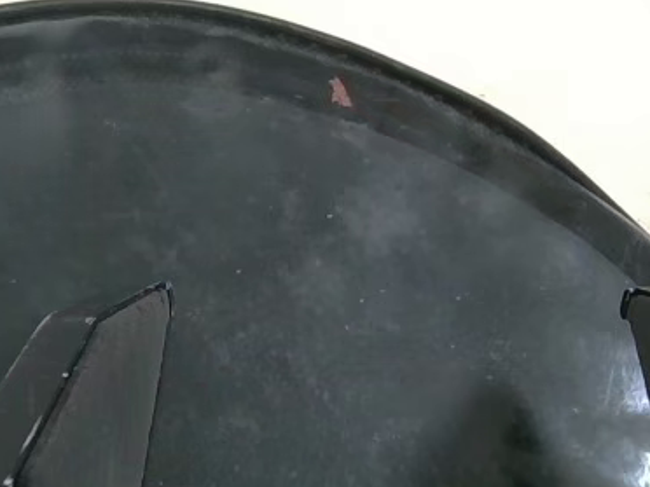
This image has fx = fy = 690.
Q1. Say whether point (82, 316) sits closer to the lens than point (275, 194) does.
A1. Yep.

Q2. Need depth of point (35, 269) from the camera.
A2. 11 cm.

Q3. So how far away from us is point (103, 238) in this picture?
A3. 12 cm.

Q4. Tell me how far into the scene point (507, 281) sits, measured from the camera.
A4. 13 cm.

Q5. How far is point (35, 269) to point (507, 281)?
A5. 8 cm.

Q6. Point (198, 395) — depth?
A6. 10 cm.

